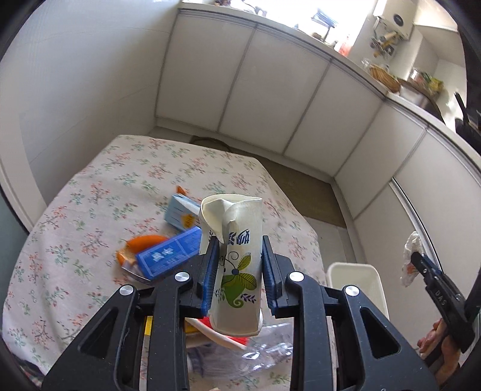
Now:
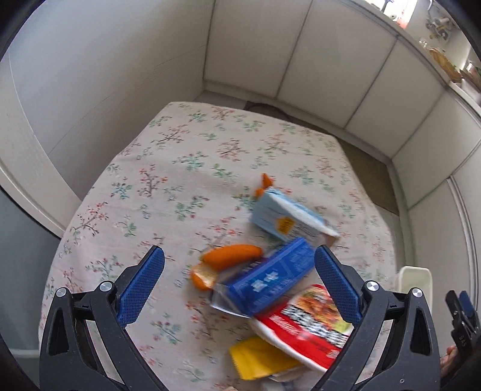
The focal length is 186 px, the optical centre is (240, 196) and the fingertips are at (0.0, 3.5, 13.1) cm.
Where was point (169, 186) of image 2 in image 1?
[110, 196]
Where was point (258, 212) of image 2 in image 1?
[169, 212]
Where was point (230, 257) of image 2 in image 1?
[144, 242]
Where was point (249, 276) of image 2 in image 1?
[151, 250]
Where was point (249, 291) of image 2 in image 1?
[150, 260]
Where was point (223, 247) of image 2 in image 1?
[141, 236]
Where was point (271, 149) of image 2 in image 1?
[191, 169]
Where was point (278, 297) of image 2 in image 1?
[173, 267]
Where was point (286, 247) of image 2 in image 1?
[183, 233]
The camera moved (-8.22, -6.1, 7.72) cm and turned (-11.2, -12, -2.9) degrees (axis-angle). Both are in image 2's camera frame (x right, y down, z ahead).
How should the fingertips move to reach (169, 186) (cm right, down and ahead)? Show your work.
Same point in image 1: (110, 196)
Lens distortion: significant, but it mostly cancels in the depth
Without the rotation = (110, 196) rotated by (11.2, 12, 2.9) degrees = (160, 156)
Parallax in y = 156 - 186 = -30 px
Pixels from centre = 156 - 196 = -40 px
Depth = (focal length · move down - pixels from centre · move ahead) / parallax = (186 · (-6.1) - (-40) · 7.72) / (-30) = (-1134.6 - (-308.8)) / (-30) = -825.8 / (-30) = 27.5 cm
Right of the camera ≈ -11.0 cm
Down from the camera ≈ -1.5 cm
From the fingertips = (right, down, depth) - fingertips = (-11.0, -1.5, 27.5) - (0.0, 3.5, 13.1) = (-11.0, -5.0, 14.4) cm
Is that point where the fingertips would close? no
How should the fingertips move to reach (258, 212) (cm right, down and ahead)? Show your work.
Same point in image 1: (169, 212)
Lens distortion: too large to triangulate
Estimated depth ≈ 24.8 cm
Right of the camera = (x - centre x) · depth / focal length = (258 - 240) · 24.8 / 186 = 2.4 cm
Down from the camera = (y - centre y) · depth / focal length = (212 - 196) · 24.8 / 186 = 2.1 cm
From the fingertips = (right, down, depth) - fingertips = (2.4, 2.1, 24.8) - (0.0, 3.5, 13.1) = (2.4, -1.4, 11.7) cm
Is that point where the fingertips would close? no
